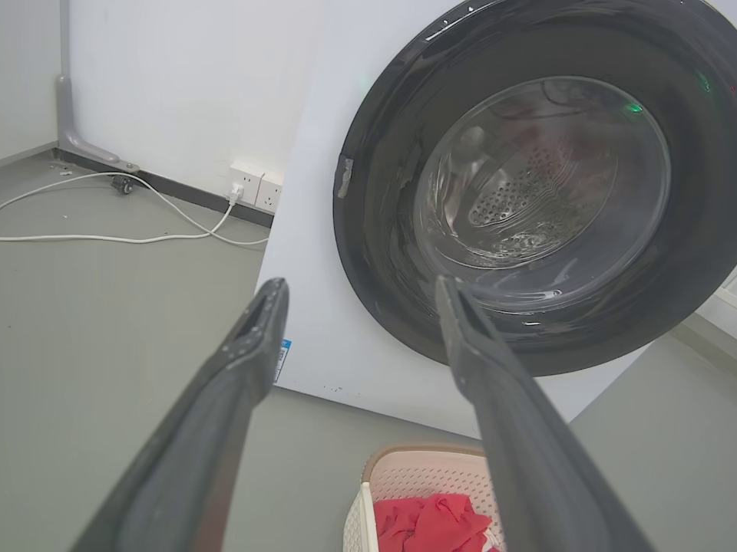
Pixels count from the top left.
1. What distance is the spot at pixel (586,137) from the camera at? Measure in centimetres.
44.7
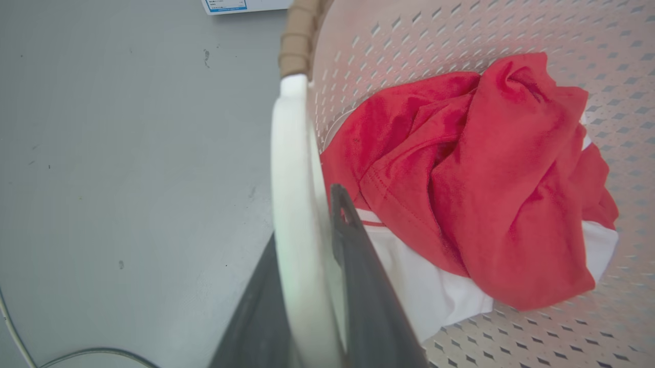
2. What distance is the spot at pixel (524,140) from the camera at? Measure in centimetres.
19.2
